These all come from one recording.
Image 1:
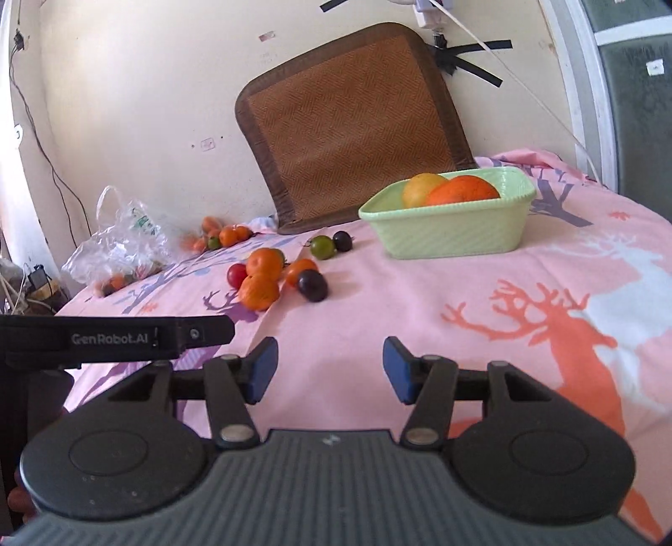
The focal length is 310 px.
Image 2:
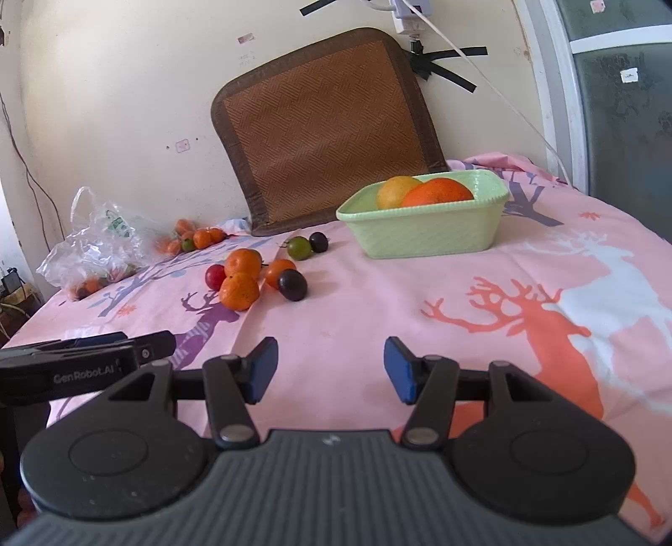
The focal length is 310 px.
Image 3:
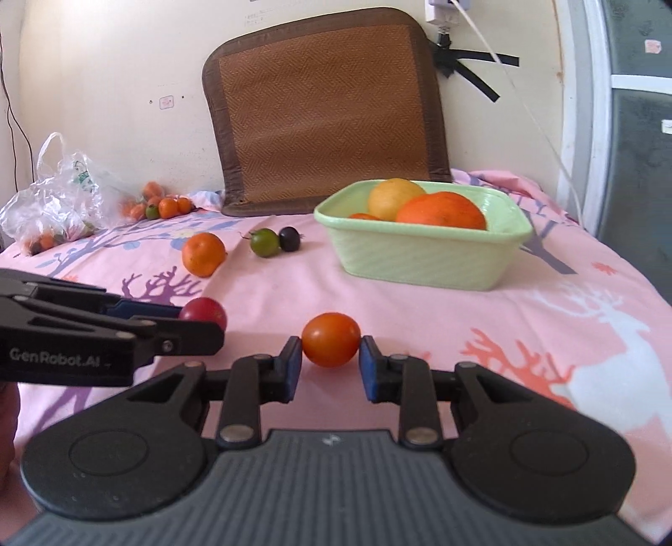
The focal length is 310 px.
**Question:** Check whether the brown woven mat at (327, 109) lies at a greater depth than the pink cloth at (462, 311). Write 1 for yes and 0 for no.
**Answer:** 1

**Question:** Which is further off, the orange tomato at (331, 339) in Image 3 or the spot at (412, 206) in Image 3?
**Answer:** the spot at (412, 206) in Image 3

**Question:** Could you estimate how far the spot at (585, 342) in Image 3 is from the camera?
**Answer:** around 6.1 inches

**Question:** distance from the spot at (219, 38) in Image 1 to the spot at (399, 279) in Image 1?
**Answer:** around 24.2 inches

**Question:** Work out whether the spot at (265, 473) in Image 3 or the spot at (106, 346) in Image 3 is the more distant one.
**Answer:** the spot at (106, 346) in Image 3

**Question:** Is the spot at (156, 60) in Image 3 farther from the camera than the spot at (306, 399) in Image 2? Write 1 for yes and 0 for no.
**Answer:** 1

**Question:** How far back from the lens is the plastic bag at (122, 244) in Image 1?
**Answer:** around 22.9 inches

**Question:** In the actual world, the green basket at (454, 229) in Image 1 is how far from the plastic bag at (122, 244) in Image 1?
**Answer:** around 25.6 inches

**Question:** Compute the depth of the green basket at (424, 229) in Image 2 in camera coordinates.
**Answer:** around 10.8 inches

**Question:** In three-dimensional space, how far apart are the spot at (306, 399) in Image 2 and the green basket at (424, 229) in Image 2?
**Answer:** around 7.1 inches

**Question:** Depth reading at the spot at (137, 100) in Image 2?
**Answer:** around 21.3 inches

